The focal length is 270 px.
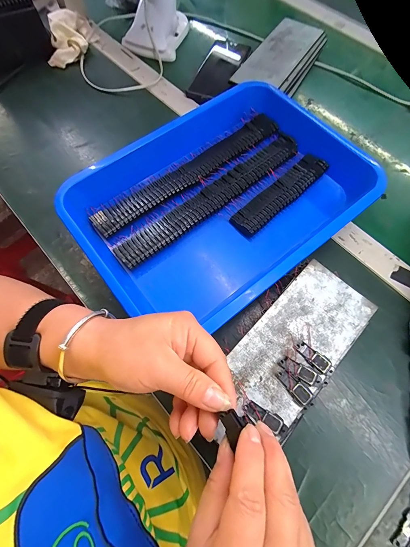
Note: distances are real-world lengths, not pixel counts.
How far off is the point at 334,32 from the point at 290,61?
17.7cm

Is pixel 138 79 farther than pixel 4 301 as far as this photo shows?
Yes

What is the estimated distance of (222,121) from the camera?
0.415 metres

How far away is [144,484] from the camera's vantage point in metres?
0.270

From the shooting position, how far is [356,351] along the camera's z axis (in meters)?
0.307

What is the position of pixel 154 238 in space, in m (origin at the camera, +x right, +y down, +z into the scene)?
(-0.064, -0.045, 0.348)

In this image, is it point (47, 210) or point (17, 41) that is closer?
point (47, 210)

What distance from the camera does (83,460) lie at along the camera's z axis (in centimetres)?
20.3

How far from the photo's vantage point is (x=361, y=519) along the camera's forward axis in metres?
0.252

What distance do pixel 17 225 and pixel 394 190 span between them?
153.2 cm

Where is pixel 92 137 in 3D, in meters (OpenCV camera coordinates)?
(-0.181, -0.219, 0.438)

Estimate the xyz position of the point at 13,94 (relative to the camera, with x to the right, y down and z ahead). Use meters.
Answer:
(-0.336, -0.314, 0.476)

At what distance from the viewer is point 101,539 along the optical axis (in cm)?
18.6

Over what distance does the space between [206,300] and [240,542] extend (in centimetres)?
22.1

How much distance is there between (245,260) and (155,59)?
1.414ft

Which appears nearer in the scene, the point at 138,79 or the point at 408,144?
the point at 408,144

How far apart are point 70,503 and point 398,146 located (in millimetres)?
594

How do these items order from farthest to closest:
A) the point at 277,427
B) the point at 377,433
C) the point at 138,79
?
the point at 138,79 → the point at 377,433 → the point at 277,427

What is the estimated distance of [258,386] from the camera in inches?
9.89

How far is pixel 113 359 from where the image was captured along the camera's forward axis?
188 millimetres

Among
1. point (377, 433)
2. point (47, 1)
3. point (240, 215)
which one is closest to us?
point (377, 433)

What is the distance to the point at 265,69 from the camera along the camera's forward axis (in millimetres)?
456

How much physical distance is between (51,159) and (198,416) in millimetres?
421
